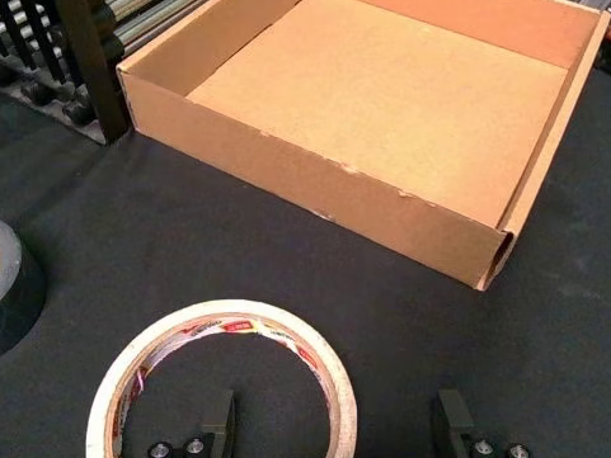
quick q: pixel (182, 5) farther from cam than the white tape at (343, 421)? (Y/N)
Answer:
Y.
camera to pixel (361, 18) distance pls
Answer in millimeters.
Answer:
354
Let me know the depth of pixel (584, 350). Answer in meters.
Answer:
0.196
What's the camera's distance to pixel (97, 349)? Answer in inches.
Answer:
7.6
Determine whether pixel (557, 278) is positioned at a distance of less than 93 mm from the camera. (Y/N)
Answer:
N.
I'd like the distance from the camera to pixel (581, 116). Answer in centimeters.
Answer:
29.2
